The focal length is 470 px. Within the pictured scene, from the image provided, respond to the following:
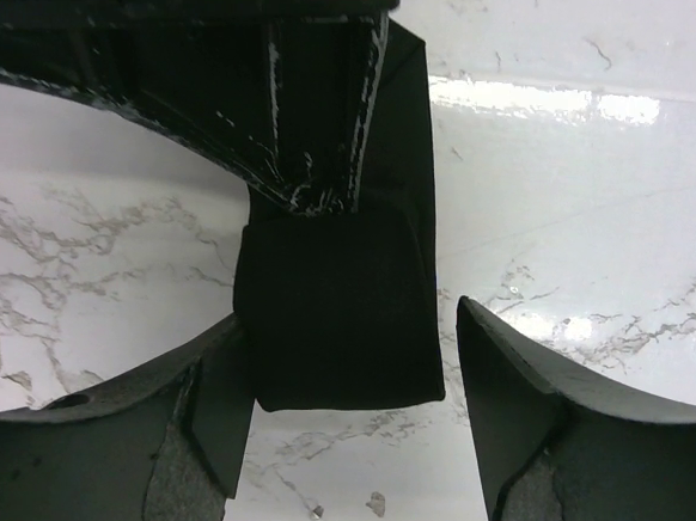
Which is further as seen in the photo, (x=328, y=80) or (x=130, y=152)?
(x=130, y=152)

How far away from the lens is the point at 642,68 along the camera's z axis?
0.526ft

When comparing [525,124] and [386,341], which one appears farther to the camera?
[525,124]

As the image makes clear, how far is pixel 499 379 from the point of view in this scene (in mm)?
102

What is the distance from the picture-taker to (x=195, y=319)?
7.18 inches

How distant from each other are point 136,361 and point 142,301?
0.080 ft

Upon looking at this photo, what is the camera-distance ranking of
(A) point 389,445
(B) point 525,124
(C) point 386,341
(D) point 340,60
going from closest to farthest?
(D) point 340,60, (C) point 386,341, (B) point 525,124, (A) point 389,445

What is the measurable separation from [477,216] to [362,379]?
0.074 metres

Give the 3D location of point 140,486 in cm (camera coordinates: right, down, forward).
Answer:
(-3.0, 3.3, 6.9)

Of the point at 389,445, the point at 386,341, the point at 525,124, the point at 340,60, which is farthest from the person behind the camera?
the point at 389,445

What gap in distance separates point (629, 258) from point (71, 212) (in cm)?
21.0

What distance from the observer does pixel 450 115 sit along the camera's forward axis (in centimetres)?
16.6

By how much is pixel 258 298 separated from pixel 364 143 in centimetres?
5.5

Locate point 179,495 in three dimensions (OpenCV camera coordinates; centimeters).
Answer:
(-2.9, 4.1, 8.3)

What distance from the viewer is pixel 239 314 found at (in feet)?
0.439

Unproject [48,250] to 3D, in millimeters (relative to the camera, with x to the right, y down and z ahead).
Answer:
(-114, -4, 181)

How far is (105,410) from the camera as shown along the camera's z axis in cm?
7.0

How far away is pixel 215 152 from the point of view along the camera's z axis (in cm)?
12.6

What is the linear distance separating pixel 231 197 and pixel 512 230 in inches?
4.12

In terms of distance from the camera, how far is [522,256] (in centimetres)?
17.2

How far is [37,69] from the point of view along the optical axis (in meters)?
0.096

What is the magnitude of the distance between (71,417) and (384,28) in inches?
3.56

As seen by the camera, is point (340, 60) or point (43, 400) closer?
point (340, 60)
